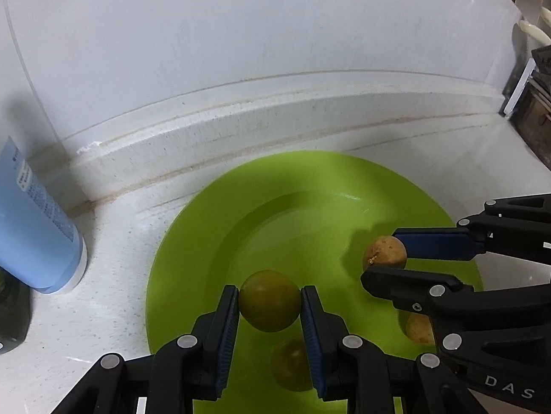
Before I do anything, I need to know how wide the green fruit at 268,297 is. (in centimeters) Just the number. 3
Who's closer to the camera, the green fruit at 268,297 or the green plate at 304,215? green fruit
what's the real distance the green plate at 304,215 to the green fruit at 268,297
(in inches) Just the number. 3
